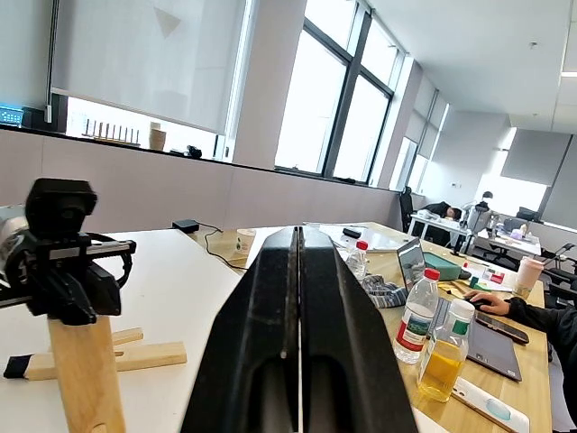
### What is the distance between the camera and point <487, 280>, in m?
The depth is 1.369 meters.

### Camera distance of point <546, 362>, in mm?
It's about 772 millimeters away.

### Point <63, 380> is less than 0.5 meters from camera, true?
Yes.

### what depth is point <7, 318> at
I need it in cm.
Looks like 48.6 centimeters.

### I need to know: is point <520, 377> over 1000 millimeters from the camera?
No.

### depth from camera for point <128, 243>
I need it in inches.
Around 11.6 inches.

